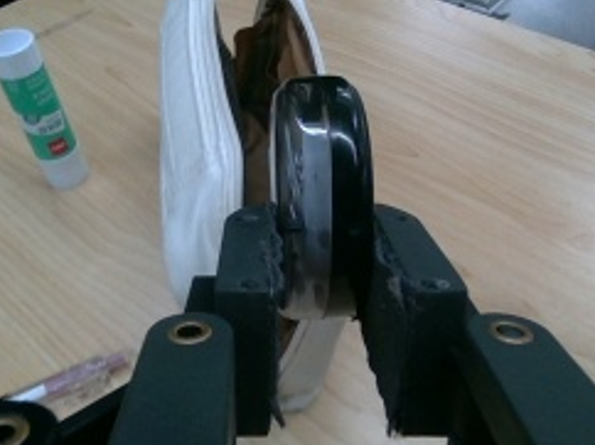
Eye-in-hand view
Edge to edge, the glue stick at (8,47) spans 2.2cm.
